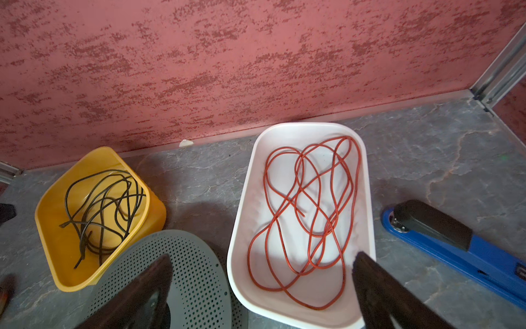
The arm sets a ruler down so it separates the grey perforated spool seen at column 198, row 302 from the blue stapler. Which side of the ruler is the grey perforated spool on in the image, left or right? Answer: Left
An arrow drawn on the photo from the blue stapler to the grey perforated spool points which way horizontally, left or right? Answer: Left
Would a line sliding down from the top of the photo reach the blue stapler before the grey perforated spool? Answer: Yes
